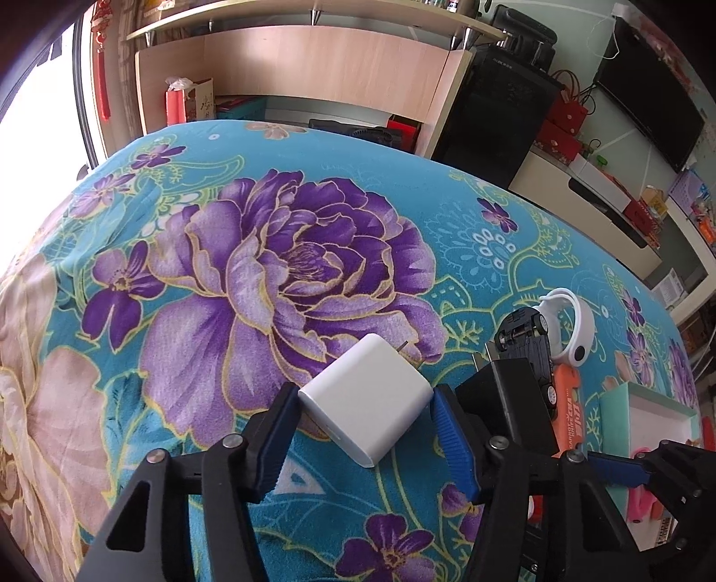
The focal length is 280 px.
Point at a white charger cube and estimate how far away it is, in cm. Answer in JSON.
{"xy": [369, 396], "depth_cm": 10.5}
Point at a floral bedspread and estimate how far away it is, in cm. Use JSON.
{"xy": [222, 259], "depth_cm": 14.8}
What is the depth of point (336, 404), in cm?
10.1
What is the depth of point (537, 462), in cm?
6.6
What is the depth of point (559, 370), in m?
0.14
